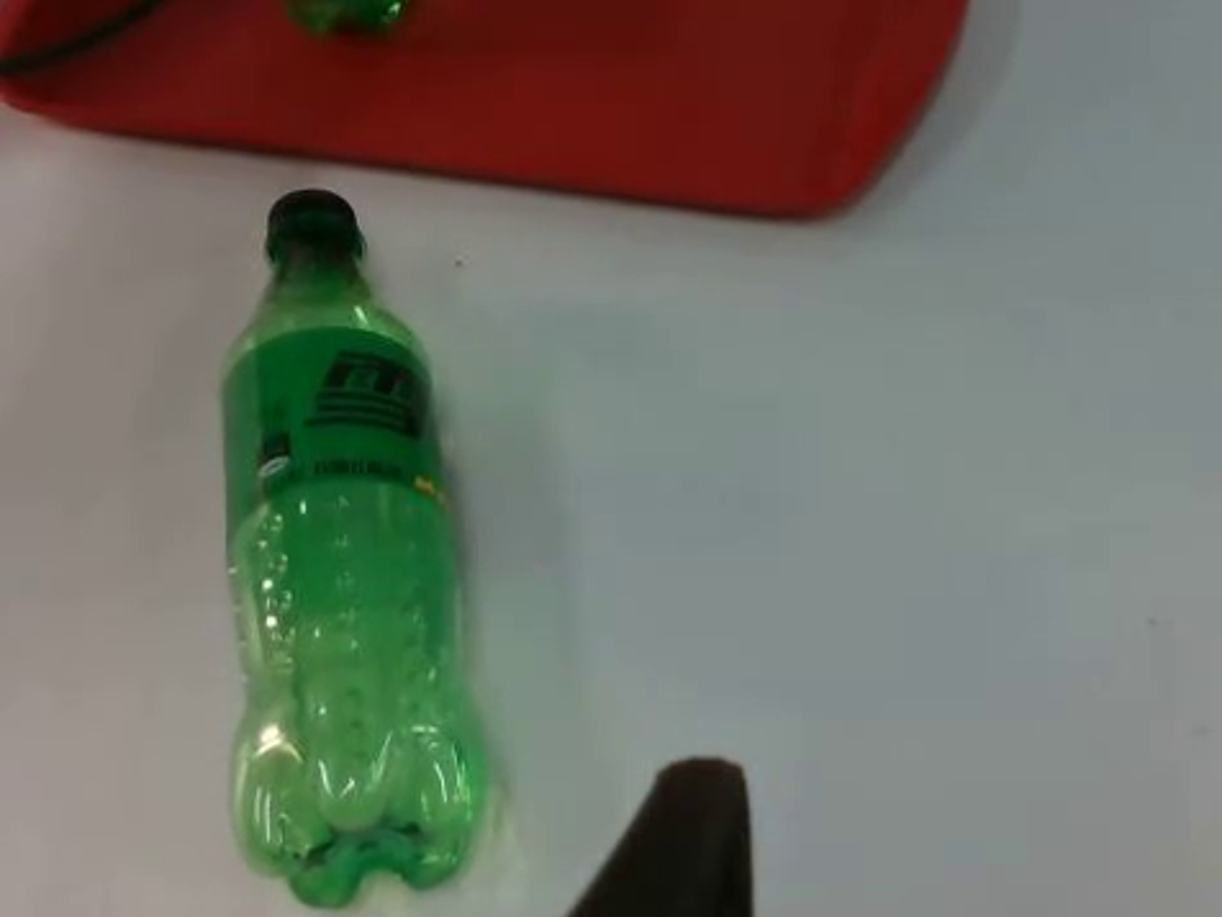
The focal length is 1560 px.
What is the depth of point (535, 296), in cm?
55.2
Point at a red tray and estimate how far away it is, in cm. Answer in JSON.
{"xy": [681, 6], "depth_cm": 65.5}
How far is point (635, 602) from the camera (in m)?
0.469
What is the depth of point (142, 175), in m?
0.594
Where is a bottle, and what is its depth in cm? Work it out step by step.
Pixel: (355, 748)
Edges: (228, 550), (456, 545)
Size in the image = √((456 - 228)² + (550 - 545)²) = 228 px
Real size ≈ 6.0 cm
Depth = focal length · real size / size in the image = 1560 · 6.0 / 228 = 41.1 cm
